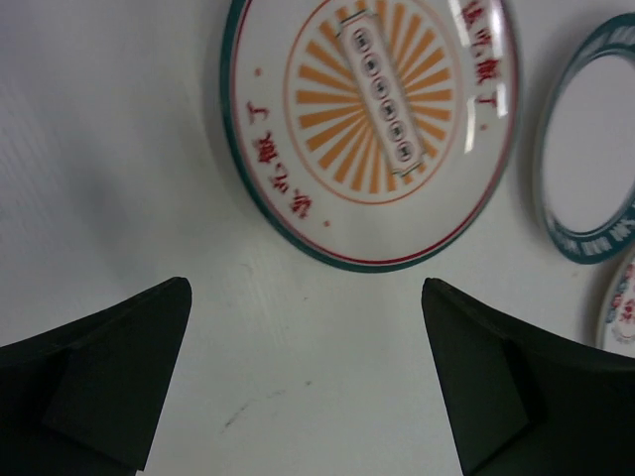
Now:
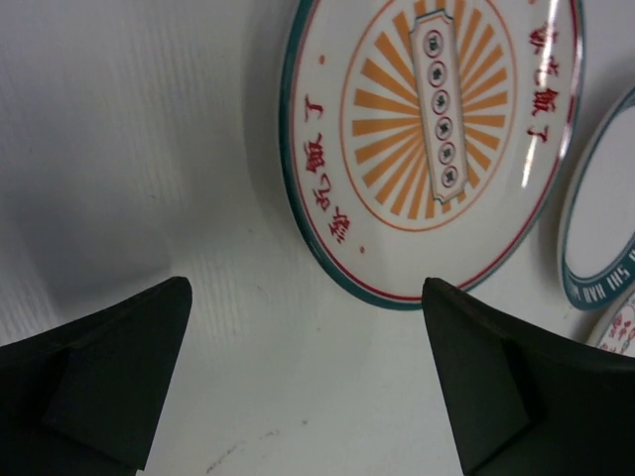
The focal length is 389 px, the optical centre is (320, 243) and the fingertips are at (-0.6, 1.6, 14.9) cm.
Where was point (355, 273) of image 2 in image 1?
[324, 244]
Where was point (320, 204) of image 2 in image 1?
[279, 189]
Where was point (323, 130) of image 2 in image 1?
[271, 127]
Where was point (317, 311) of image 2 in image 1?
[301, 282]
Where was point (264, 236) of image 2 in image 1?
[239, 219]
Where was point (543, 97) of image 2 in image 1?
[485, 67]
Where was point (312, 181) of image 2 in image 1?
[267, 171]
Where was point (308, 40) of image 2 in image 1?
[238, 59]
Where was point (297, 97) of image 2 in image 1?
[238, 106]
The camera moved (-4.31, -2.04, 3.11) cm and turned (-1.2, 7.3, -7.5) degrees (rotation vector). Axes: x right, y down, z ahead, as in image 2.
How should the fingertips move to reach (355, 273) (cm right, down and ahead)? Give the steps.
Match in image 1: (324, 244)
Lens distortion: small
Without the rotation = (324, 244) rotated by (1.2, -7.3, 7.5) degrees = (275, 233)
Shift in x = 275 − 355 = -80 px
Pixels from centre = 275 − 320 = -45 px
Depth = (focal length × move right − pixels from centre × move ahead) / shift = (389 × (-4.31) − (-45) × 3.11) / (-80) = (-1676.59 − (-139.95)) / (-80) = -1536.64 / (-80) = 19.2 cm
Right of the camera = (x − centre x) × depth / focal length = (355 − 320) × 19.2 / 389 = 1.7 cm
Down from the camera = (y − centre y) × depth / focal length = (273 − 243) × 19.2 / 389 = 1.5 cm
From the fingertips = (right, down, depth) − fingertips = (1.7, 1.5, 19.2) − (-0.6, 1.6, 14.9) = (2.3, -0.1, 4.3) cm
Between the fingers? no
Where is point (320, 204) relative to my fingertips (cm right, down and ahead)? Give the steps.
Match in image 1: (279, 189)
Lens distortion: small
Without the rotation = (279, 189) rotated by (1.2, -7.3, 7.5) degrees = (236, 171)
Shift in x = 236 − 320 = -84 px
Pixels from centre = 236 − 320 = -84 px
Depth = (focal length × move right − pixels from centre × move ahead) / shift = (389 × (-4.31) − (-84) × 3.11) / (-84) = (-1676.59 − (-261.24)) / (-84) = -1415.35 / (-84) = 16.8 cm
Right of the camera = (x − centre x) × depth / focal length = (320 − 320) × 16.8 / 389 = 0.0 cm
Down from the camera = (y − centre y) × depth / focal length = (204 − 243) × 16.8 / 389 = -1.7 cm
From the fingertips = (right, down, depth) − fingertips = (0.0, -1.7, 16.8) − (-0.6, 1.6, 14.9) = (0.6, -3.3, 1.9) cm
Between the fingers? no
